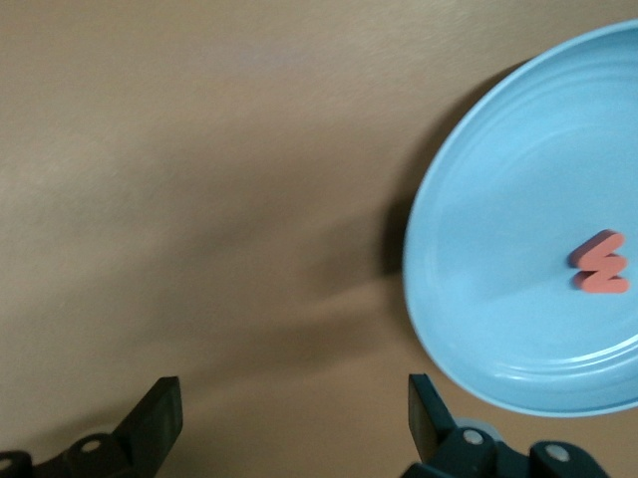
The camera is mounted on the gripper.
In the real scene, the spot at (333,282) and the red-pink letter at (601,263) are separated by 14.0cm, point to point.
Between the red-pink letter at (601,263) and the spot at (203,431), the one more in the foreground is the red-pink letter at (601,263).
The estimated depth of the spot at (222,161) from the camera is 19.3cm.
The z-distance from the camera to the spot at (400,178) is 19.5cm.
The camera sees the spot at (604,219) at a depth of 19.8cm.
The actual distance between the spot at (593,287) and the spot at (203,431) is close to 24.7cm.
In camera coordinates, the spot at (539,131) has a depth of 18.3cm.
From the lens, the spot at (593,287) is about 20.2cm away.
